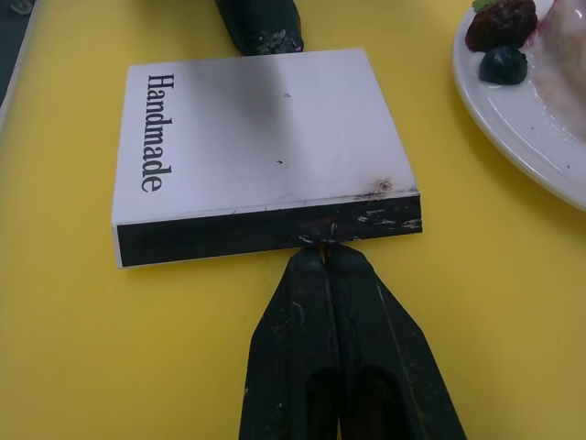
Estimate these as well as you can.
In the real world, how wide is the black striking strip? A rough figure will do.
11 mm
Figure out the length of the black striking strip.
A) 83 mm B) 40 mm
A)
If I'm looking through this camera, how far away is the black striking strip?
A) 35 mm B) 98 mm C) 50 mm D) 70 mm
B)
